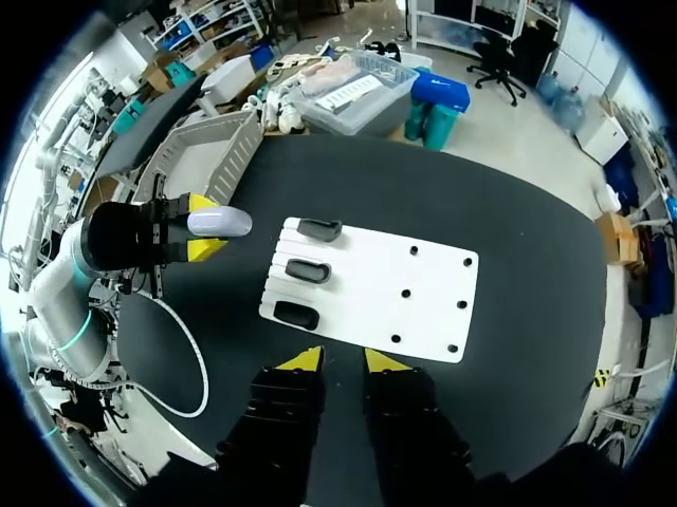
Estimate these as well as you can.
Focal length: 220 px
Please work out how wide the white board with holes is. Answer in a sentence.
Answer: From the image, the width of the white board with holes is estimated at 0.158 meters.
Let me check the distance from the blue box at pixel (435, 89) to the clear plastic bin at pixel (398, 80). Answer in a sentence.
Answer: The vector from the blue box at pixel (435, 89) to the clear plastic bin at pixel (398, 80) has a length of 0.498 meters.
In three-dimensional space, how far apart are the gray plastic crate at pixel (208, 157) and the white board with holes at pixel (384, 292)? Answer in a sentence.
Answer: In the real scene, the gray plastic crate at pixel (208, 157) and the white board with holes at pixel (384, 292) are separated by 0.518 meters, point to point.
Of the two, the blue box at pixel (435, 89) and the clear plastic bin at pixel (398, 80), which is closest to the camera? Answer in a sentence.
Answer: Depth-wise, of the blue box at pixel (435, 89) and the clear plastic bin at pixel (398, 80), the nearer is the clear plastic bin.
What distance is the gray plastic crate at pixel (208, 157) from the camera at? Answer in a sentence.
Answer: The gray plastic crate at pixel (208, 157) appears at a camera distance of 0.439 meters.
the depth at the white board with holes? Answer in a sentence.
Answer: Measured from the camera, the white board with holes is 0.291 meters away.
